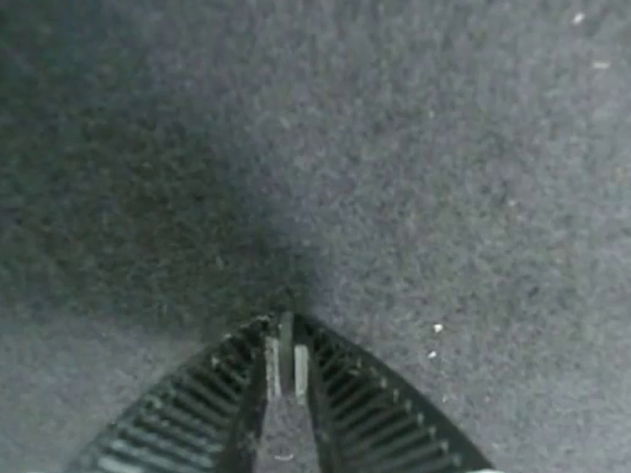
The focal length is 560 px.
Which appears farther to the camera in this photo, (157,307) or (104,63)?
(157,307)

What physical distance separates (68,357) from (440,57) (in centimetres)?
10.3

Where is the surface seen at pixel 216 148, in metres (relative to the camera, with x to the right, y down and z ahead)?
(-0.018, -0.016, 0.103)

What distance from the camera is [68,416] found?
13.8 centimetres

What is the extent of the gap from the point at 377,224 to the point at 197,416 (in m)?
0.048

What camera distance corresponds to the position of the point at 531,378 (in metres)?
0.128

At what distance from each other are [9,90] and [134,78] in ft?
0.075

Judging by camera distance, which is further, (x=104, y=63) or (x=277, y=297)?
(x=277, y=297)

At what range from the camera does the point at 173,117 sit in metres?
0.100

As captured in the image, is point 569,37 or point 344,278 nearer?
point 569,37

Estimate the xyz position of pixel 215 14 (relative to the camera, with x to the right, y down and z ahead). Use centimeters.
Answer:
(-1.6, -3.6, 9.1)

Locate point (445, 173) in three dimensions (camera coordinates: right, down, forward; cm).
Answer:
(2.4, -1.2, 10.4)

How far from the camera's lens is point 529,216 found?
10.8 cm

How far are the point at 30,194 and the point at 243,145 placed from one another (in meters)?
0.043

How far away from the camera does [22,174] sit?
106 mm

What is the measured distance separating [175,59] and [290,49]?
0.064 ft

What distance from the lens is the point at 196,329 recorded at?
12.4cm

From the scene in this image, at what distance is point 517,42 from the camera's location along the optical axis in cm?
9.3

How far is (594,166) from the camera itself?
0.103 m

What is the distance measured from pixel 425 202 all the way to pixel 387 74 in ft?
0.084

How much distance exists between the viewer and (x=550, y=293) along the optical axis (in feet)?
0.383
